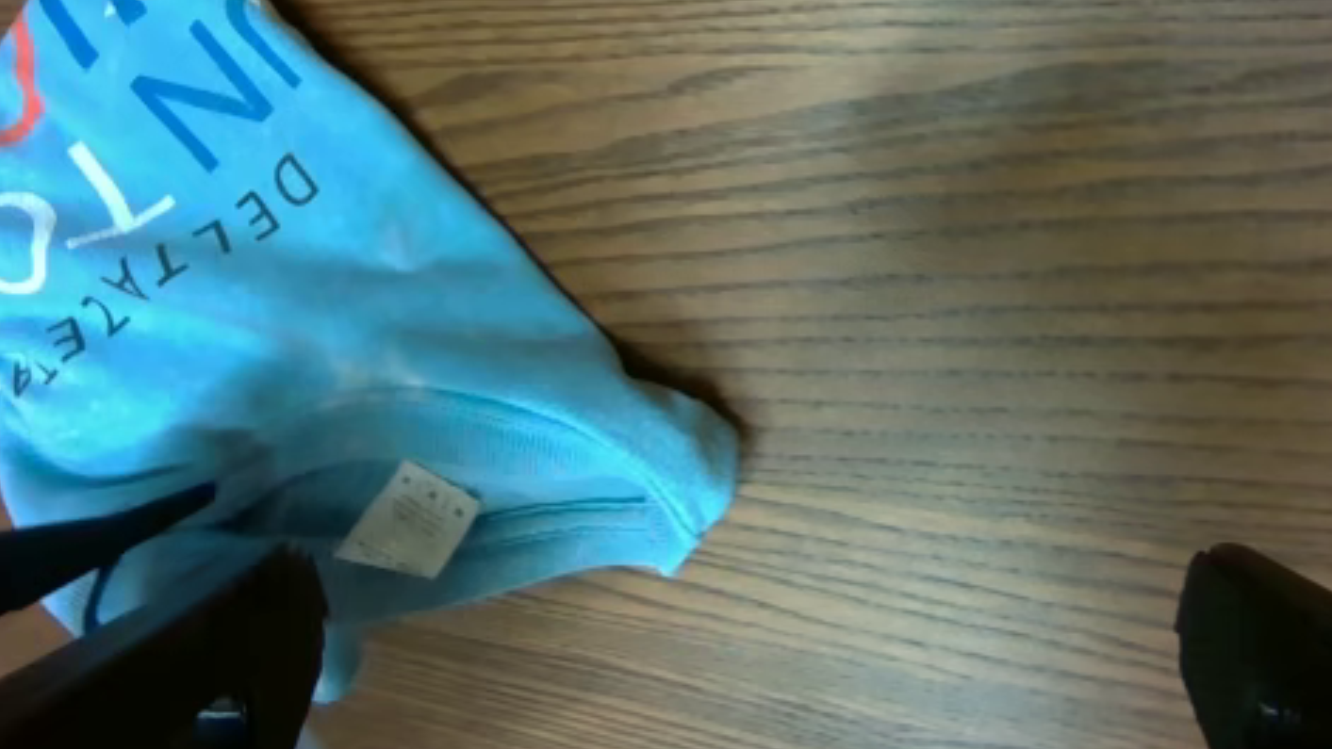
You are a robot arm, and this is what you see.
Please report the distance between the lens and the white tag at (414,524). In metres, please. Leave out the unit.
0.274
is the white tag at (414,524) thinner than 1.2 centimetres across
No.
